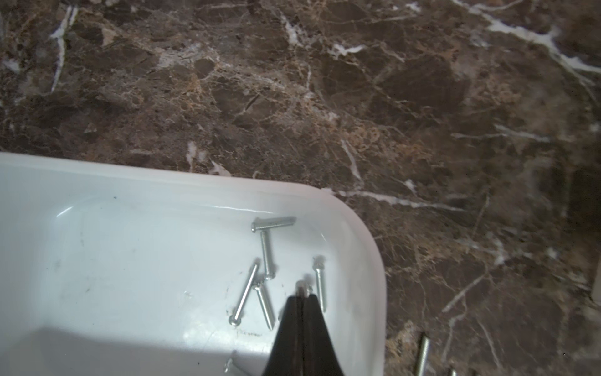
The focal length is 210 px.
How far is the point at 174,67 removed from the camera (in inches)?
6.99

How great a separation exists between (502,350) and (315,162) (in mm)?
201

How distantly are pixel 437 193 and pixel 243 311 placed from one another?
177 mm

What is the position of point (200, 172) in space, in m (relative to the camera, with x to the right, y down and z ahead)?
(-0.079, -0.012, 0.171)

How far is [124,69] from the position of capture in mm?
177

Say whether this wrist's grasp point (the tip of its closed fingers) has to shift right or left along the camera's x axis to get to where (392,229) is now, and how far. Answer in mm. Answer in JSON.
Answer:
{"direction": "right", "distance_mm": 76}

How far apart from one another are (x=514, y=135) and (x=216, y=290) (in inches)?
10.66

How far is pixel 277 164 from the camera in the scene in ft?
0.567

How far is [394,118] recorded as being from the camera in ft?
0.579

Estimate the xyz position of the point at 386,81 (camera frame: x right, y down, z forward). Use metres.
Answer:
(0.075, -0.084, 0.179)

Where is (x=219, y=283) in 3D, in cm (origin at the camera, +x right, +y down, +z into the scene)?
(-6.1, 6.9, 16.4)

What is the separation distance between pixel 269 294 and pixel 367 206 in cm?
10.1

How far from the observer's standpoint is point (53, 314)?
0.161 m

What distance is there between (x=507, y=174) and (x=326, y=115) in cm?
15.6

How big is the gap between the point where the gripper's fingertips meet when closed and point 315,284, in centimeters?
7.3

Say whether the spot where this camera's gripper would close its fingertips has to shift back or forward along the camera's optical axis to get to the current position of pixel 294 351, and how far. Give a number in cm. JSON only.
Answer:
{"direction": "back", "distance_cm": 3.0}

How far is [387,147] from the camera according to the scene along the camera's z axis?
0.175 meters

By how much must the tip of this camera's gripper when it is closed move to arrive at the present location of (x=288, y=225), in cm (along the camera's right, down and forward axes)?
(-0.8, -2.3, 7.3)

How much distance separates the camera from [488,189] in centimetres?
17.3

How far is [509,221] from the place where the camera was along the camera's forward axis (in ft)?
0.563

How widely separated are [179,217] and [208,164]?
1.78 inches

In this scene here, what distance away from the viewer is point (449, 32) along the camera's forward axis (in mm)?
183
